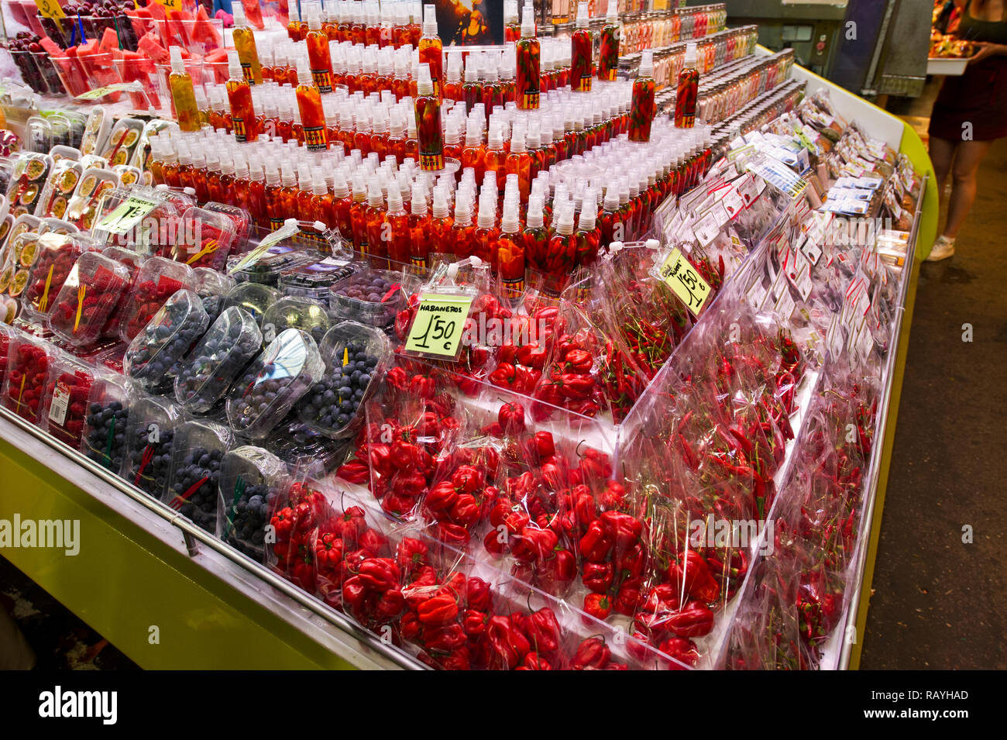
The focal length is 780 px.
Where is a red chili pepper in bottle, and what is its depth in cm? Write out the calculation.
Location: (428, 124)
Endpoints: (423, 64), (433, 170)
Size in pixels = √((433 - 423)² + (170 - 64)²) = 106 px
True size ≈ 16.7 cm
Depth = focal length × true size / size in pixels = 780 × 16.7 / 106 = 122.9 cm
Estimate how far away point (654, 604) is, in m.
0.82
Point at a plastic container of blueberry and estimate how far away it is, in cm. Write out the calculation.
Location: (345, 379)
Endpoints: (321, 433), (369, 326)
Size in pixels = √((369 - 321)² + (433 - 326)²) = 117 px
True size ≈ 14.9 cm
Depth = focal length × true size / size in pixels = 780 × 14.9 / 117 = 99.3 cm
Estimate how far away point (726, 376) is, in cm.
106.4
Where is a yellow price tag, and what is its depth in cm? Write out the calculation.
Location: (439, 325)
Endpoints: (420, 353), (458, 294)
Size in pixels = √((458 - 420)² + (353 - 294)²) = 70 px
True size ≈ 9.2 cm
Depth = focal length × true size / size in pixels = 780 × 9.2 / 70 = 102.5 cm
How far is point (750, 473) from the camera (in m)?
0.93
